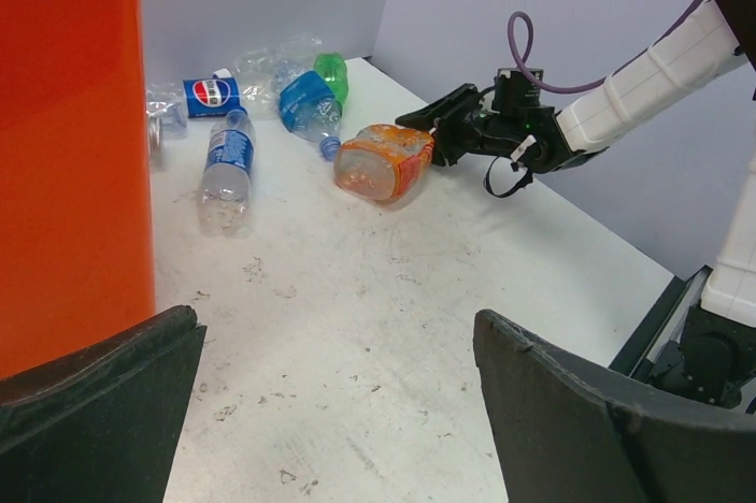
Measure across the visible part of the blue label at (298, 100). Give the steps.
Physical size ~ 8.7 cm
Edge pixels: (280, 115), (324, 80)
Size in pixels = sqrt((324 - 280)**2 + (115 - 80)**2) = 56 px
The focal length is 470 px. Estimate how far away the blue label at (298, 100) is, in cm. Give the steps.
Distance from the camera = focal length * physical size / size in pixels = 470 * 8.7 / 56 = 73.0 cm
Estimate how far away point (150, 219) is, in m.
0.346
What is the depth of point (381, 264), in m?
0.586
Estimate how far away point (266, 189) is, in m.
0.632
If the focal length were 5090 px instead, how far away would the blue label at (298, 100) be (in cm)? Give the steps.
Distance from the camera = focal length * physical size / size in pixels = 5090 * 8.7 / 56 = 790.8 cm
